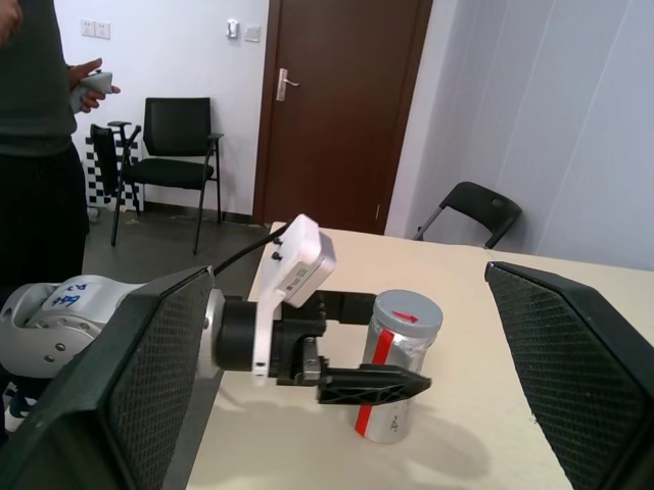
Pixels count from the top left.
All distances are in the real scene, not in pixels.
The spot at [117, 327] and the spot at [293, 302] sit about 0.204 m from each other.
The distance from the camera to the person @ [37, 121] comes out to 0.854 m.
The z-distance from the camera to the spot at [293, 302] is 0.268 m.
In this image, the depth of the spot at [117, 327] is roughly 0.067 m.
